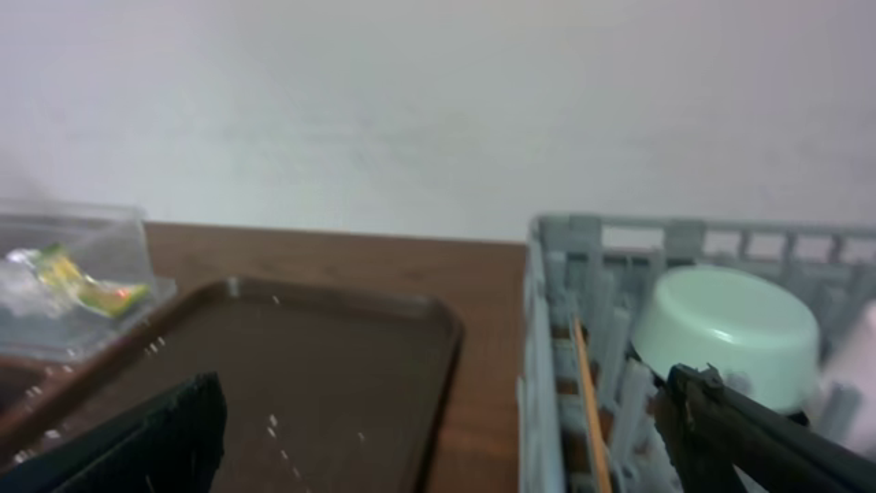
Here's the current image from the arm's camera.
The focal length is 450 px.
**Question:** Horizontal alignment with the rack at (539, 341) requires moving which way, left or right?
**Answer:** Right

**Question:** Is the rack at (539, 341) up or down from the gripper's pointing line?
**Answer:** Down

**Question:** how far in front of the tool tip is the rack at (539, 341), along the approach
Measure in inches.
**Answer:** 5.7 inches

